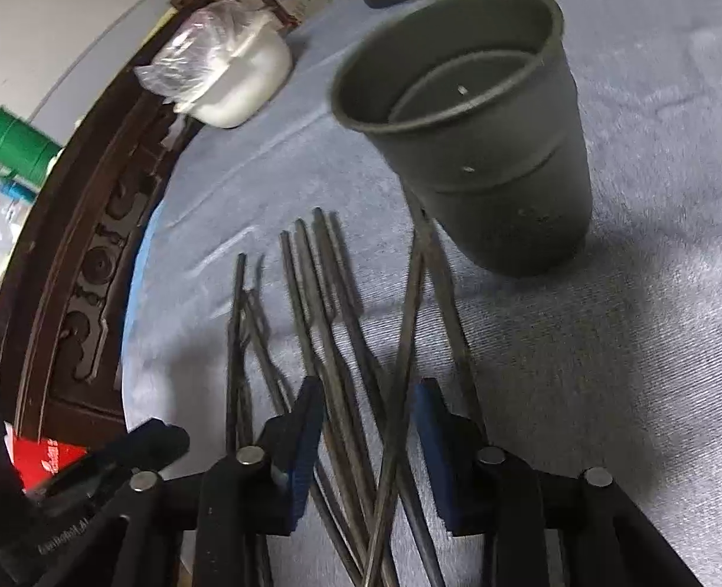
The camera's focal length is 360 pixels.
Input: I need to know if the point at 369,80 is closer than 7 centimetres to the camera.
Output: no
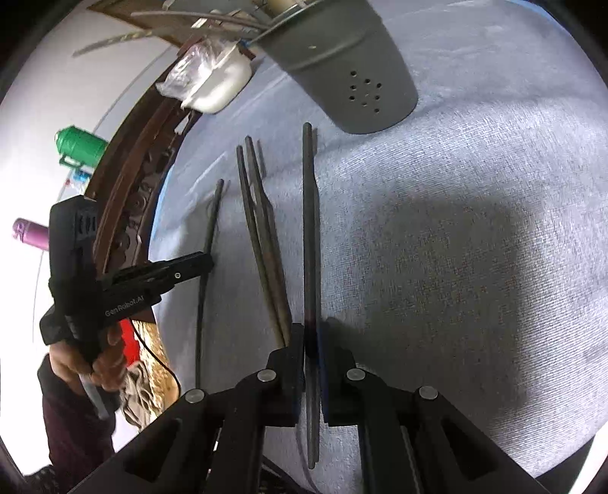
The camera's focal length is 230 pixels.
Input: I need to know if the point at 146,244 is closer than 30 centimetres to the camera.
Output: no
